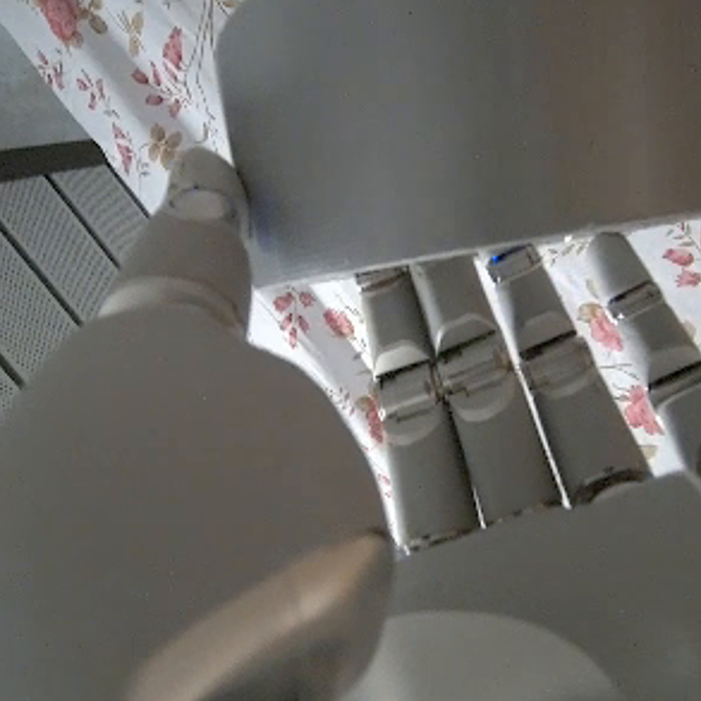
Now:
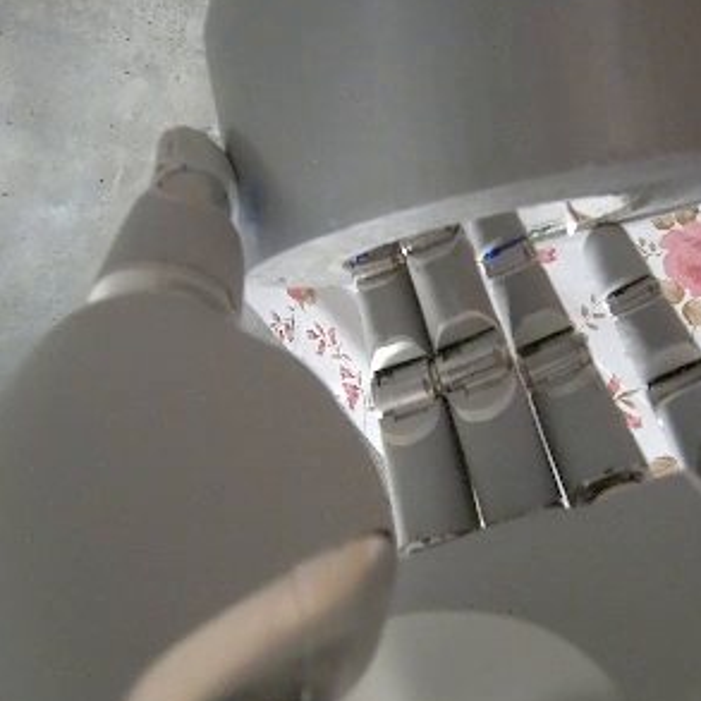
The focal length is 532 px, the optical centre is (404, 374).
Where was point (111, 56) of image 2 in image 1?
out of view
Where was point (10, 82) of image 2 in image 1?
out of view
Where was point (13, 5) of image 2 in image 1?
out of view
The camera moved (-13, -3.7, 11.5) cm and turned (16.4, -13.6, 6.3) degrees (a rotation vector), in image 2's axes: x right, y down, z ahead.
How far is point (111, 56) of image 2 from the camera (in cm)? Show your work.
In image 1: out of view, so can't triangulate
Depth ≈ 72.9 cm
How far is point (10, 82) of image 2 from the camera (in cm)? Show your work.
In image 1: out of view, so can't triangulate
Depth ≈ 66.9 cm
